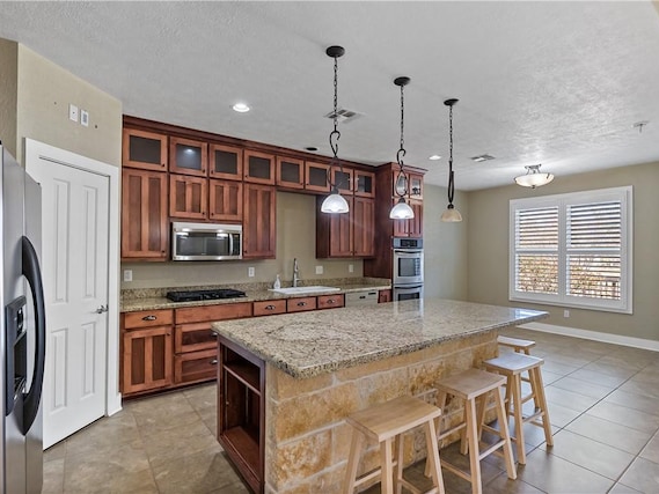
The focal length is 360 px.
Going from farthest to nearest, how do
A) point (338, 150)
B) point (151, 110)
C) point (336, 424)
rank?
point (338, 150) → point (151, 110) → point (336, 424)

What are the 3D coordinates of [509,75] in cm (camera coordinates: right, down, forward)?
(125, -119, 250)

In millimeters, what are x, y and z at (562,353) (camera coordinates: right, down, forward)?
(3131, 1431, 4847)

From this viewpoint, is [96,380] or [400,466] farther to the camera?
[96,380]

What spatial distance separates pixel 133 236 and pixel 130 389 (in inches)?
54.2

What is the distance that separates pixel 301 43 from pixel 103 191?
1969 mm

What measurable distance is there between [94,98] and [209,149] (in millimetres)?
1198

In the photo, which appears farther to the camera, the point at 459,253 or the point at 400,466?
the point at 459,253

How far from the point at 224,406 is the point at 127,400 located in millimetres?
1422

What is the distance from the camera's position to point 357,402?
206cm

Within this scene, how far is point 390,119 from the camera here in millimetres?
3385

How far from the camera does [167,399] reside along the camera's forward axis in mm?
3303

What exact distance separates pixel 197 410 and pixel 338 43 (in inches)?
119

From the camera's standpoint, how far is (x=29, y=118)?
2.31 metres

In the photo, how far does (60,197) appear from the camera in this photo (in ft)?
8.43

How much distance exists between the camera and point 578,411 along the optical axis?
123 inches

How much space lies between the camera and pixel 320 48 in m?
2.18

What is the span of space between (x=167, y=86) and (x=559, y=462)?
3.79 meters

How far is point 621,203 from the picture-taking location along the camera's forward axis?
5255 millimetres

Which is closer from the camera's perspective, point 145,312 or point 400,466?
point 400,466

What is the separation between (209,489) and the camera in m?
2.11

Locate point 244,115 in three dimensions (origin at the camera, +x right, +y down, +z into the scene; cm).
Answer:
(-77, -120, 329)

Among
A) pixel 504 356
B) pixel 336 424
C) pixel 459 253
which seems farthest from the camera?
pixel 459 253
